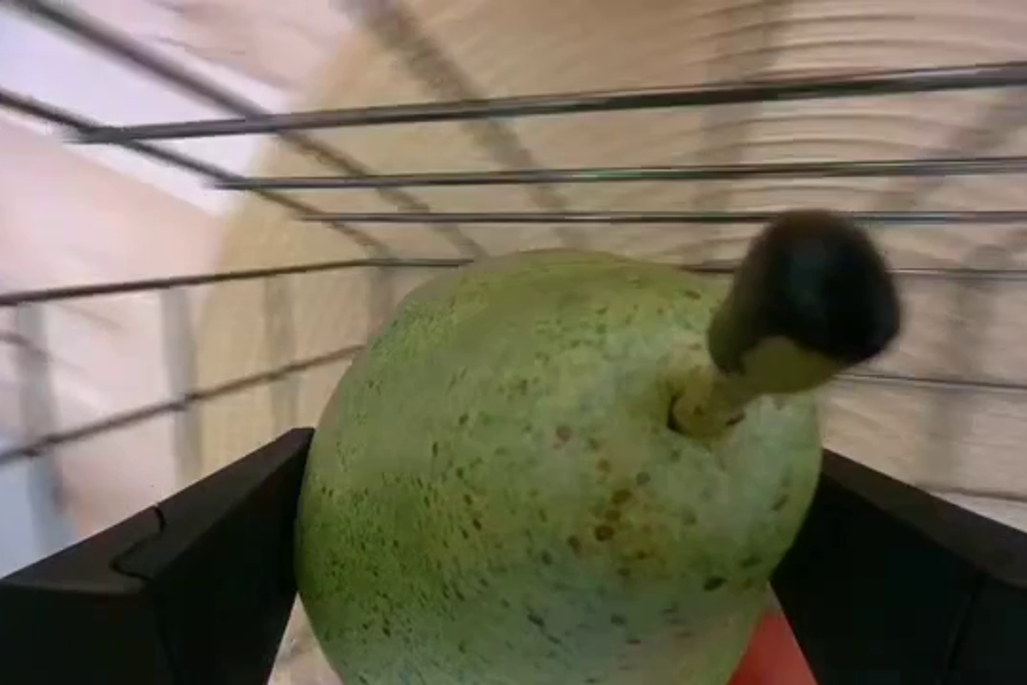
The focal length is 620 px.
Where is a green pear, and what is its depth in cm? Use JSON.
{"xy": [554, 478], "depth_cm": 6.6}
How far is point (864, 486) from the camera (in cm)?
7.8
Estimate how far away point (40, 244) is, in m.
0.225
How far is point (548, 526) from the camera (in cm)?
6.6
